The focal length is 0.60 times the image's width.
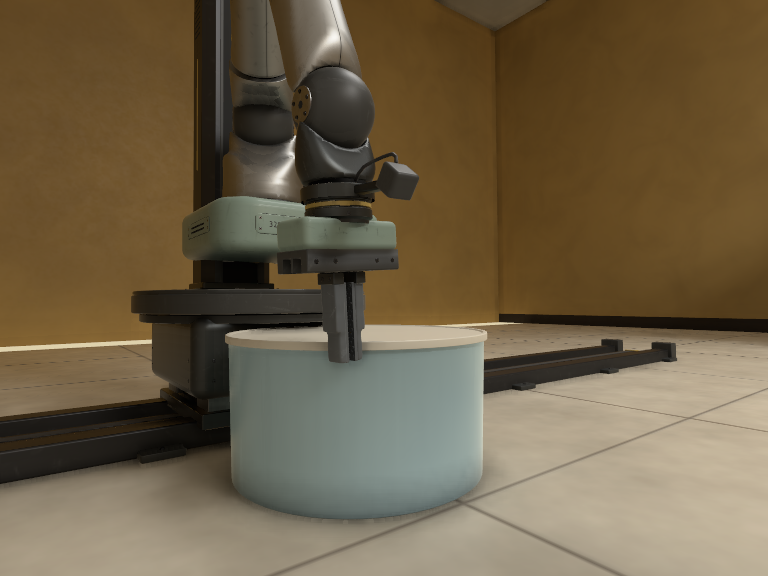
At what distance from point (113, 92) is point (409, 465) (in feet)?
10.081

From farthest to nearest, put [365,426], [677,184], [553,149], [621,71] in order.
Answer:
1. [553,149]
2. [621,71]
3. [677,184]
4. [365,426]

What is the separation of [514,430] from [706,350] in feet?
5.523

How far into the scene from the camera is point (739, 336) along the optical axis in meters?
2.758

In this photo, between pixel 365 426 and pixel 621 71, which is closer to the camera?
pixel 365 426

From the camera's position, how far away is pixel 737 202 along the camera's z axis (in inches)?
124.95

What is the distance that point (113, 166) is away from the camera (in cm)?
274.2

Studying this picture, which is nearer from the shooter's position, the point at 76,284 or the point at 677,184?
the point at 76,284

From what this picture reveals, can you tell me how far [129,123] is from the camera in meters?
2.799

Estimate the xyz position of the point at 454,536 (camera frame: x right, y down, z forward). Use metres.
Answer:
(0.066, 0.232, 0.442)

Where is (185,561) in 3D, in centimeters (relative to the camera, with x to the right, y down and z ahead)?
(-16.9, 23.3, 40.2)

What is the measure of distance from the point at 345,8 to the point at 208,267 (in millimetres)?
3556

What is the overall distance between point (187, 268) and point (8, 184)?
0.975 metres

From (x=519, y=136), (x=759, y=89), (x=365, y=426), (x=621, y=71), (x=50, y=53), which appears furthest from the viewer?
(x=519, y=136)

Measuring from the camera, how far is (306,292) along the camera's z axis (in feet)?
2.413

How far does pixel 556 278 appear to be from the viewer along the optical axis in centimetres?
425.3

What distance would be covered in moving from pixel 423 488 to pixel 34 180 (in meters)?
2.885

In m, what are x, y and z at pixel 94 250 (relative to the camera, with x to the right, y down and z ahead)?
(-1.638, -0.212, 2.674)

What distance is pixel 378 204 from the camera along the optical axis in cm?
389.3

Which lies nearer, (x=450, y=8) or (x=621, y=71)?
(x=621, y=71)

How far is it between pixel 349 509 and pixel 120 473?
33.5 cm

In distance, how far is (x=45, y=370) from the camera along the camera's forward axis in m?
1.559

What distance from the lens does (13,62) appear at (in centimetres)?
247.7
